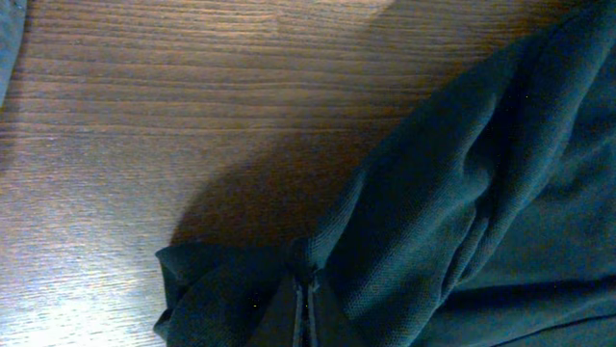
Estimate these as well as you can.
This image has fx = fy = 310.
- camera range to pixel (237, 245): 18 cm
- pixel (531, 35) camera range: 19 cm
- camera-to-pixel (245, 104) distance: 17 cm
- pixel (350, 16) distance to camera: 17 cm
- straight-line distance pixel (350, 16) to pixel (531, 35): 11 cm
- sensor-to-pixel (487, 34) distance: 19 cm
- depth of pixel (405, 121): 18 cm
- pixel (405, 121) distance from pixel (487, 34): 8 cm
